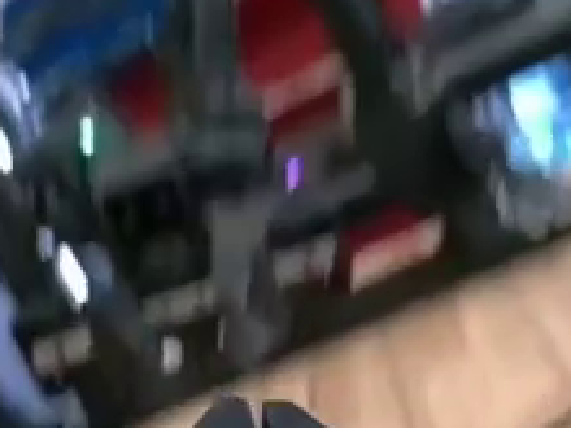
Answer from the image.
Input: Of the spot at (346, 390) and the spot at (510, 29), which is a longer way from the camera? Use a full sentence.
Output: Of the spot at (346, 390) and the spot at (510, 29), the more distant from the viewpoint is the spot at (510, 29).
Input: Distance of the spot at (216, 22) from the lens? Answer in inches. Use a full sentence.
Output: In this image, the depth of the spot at (216, 22) is roughly 22.9 inches.
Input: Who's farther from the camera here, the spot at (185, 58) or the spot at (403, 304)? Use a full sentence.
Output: Of the spot at (185, 58) and the spot at (403, 304), the one with the larger depth is the spot at (403, 304).
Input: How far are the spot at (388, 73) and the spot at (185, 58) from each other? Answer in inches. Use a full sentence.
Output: The estimated distance from the spot at (185, 58) to the spot at (388, 73) is 6.9 inches.
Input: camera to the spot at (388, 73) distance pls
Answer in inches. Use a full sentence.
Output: Looking through the camera, the spot at (388, 73) is about 26.7 inches away.
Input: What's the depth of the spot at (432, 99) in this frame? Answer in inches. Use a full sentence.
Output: Seen from the camera, the spot at (432, 99) lies at a depth of 27.1 inches.
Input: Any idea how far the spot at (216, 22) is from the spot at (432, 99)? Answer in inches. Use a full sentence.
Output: Taking depth into account, the spot at (216, 22) and the spot at (432, 99) are 7.7 inches apart.
